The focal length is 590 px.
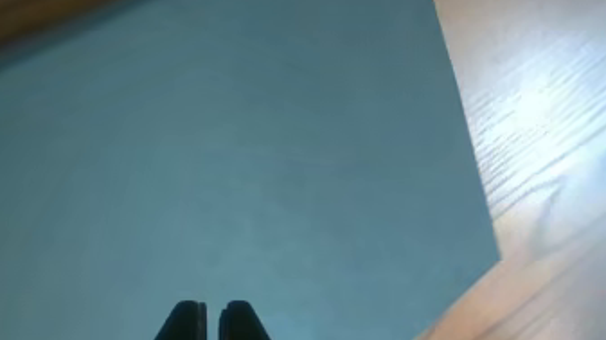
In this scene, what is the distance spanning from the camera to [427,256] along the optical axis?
10.39 inches

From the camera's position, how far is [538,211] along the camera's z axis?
451mm

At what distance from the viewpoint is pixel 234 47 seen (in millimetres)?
188

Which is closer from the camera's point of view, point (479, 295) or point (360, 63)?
point (360, 63)

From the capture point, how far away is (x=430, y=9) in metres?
0.237

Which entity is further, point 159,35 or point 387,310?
point 387,310

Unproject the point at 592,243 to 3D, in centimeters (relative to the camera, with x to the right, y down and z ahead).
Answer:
(22.2, 5.6, 49.9)

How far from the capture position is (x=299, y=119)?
0.210m

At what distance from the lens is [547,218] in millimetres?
459

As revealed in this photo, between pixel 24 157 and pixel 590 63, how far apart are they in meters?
0.425

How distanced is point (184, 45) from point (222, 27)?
0.015 meters

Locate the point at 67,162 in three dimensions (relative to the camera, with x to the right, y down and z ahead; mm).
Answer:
(-69, -2, 163)

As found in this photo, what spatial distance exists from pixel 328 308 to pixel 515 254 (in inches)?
9.82

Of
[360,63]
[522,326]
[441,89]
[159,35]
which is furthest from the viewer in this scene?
[522,326]

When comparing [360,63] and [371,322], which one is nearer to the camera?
[360,63]

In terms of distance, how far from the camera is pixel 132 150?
0.174 meters

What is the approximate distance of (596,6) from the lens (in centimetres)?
45.2

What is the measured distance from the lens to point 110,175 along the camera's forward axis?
0.171 meters

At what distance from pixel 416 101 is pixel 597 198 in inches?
12.27

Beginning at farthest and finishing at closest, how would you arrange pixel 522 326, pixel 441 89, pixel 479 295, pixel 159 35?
pixel 522 326
pixel 479 295
pixel 441 89
pixel 159 35

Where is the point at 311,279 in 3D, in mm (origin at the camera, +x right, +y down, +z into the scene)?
(2, 41, 228)

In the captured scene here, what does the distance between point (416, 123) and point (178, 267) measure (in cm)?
11.3

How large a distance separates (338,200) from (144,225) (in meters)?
0.079
